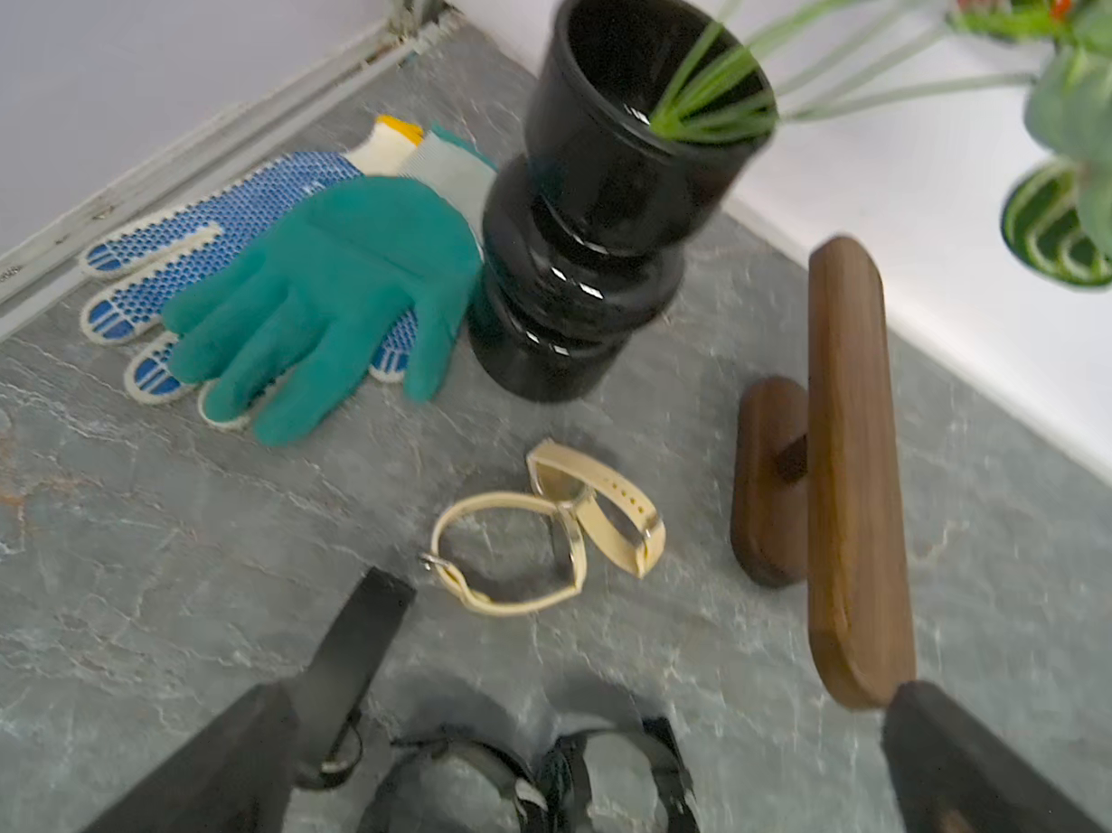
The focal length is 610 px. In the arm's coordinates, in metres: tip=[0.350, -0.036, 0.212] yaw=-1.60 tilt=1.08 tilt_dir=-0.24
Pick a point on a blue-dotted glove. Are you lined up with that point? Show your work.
Blue-dotted glove: at (209, 224)
Where the gripper would land if lowered vertically: (409, 765)
Error right in the picture: about -0.140 m
Error up in the picture: about 0.232 m
Picture right, in the arm's axes = (cos(yaw), sin(yaw)) = (cos(-1.60), sin(-1.60)) = (-0.029, -1.000)
Picture up, in the arm's axes = (-sin(yaw), cos(yaw)) = (1.000, -0.029)
Move = error right * picture right + error up * picture up = -0.140 * (-0.029, -1.000) + 0.232 * (1.000, -0.029) = (0.236, 0.133) m
New position = tip + move = (0.350, -0.036) + (0.236, 0.133) = (0.586, 0.097) m
Length of the move = sqrt(0.236^2 + 0.133^2) = 0.271 m
Lined up (within 0.02 m)? 0.271 >= 0.02, so no
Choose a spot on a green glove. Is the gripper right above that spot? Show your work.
Green glove: at (324, 303)
Where the gripper would land if lowered vertically: (409, 765)
Error right in the picture: about -0.073 m
Error up in the picture: about 0.192 m
Picture right, in the arm's axes = (cos(yaw), sin(yaw)) = (cos(-1.60), sin(-1.60)) = (-0.029, -1.000)
Picture up, in the arm's axes = (-sin(yaw), cos(yaw)) = (1.000, -0.029)
Move = error right * picture right + error up * picture up = -0.073 * (-0.029, -1.000) + 0.192 * (1.000, -0.029) = (0.194, 0.067) m
New position = tip + move = (0.350, -0.036) + (0.194, 0.067) = (0.544, 0.031) m
Length of the move = sqrt(0.194^2 + 0.067^2) = 0.205 m
Lined up (within 0.02 m)? 0.205 >= 0.02, so no
